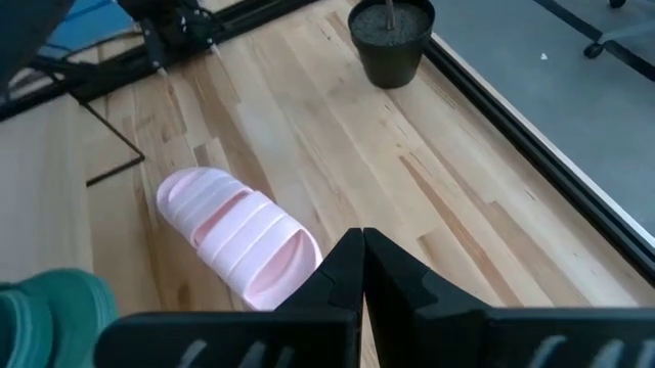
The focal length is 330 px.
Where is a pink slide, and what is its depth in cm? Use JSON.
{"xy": [256, 245], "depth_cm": 34.3}
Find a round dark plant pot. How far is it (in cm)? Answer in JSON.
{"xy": [390, 49], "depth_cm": 45.7}
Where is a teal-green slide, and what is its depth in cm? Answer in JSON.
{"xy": [57, 307], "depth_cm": 24.0}
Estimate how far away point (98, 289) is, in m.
0.240
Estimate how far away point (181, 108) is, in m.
0.593
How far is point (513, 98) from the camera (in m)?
1.613
